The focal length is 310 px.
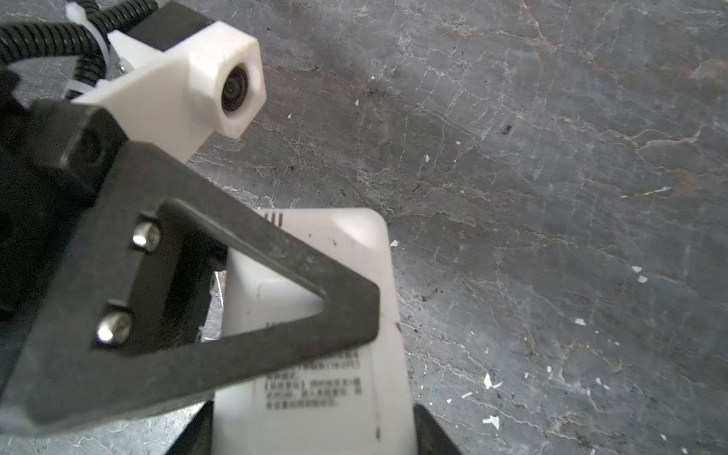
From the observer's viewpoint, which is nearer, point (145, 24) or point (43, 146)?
point (43, 146)

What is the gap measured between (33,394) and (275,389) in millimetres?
49

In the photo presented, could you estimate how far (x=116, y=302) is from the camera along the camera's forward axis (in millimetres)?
62

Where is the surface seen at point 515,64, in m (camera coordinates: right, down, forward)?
(0.119, -0.123, 0.278)

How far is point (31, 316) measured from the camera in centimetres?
5.5

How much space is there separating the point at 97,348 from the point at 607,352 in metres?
0.294

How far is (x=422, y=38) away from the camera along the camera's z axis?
0.280 m

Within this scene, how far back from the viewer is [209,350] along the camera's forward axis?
0.067 meters

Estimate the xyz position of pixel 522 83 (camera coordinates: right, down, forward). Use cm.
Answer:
(12.3, -10.8, 27.6)

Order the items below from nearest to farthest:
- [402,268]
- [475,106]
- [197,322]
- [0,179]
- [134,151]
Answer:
1. [0,179]
2. [134,151]
3. [197,322]
4. [402,268]
5. [475,106]

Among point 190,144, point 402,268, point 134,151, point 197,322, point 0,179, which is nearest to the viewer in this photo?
point 0,179

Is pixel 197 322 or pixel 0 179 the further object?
pixel 197 322

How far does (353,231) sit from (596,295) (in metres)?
0.226

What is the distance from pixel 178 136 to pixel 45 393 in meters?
0.095

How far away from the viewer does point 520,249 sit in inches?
9.90

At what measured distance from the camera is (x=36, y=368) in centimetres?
5.2

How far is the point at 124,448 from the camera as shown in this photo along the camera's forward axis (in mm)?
210

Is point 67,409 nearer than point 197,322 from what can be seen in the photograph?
Yes

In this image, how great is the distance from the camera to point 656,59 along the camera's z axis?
283 mm

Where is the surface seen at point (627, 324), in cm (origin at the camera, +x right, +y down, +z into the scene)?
(18.1, 6.4, 24.5)

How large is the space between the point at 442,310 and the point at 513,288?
53 millimetres

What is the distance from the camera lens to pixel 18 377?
0.050 meters

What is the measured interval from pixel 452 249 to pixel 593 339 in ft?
0.362
